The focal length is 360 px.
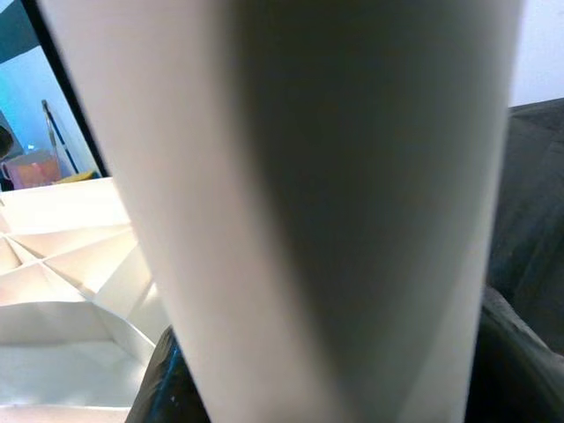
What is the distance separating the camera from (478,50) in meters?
0.041

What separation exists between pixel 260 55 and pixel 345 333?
0.126 feet

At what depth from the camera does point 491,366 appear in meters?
0.063

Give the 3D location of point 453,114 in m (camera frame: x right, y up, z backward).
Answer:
(0.020, 0.011, -0.043)

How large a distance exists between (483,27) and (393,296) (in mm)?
35

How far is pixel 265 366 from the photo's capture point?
5.4 centimetres

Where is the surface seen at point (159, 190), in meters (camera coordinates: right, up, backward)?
(-0.016, 0.002, -0.046)

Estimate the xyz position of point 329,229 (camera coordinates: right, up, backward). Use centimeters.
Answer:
(0.6, -0.3, -4.3)

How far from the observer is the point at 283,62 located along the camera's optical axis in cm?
3.6

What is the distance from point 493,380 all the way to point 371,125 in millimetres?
53

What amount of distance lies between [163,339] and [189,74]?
0.051m

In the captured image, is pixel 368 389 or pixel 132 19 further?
pixel 368 389

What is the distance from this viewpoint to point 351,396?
57mm

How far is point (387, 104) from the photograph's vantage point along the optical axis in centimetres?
3.9

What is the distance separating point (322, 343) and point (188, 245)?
0.93 inches

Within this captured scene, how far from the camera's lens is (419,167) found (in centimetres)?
4.3

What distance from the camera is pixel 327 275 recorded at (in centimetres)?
4.6

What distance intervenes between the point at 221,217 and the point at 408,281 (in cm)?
2.7

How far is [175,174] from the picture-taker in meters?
0.043
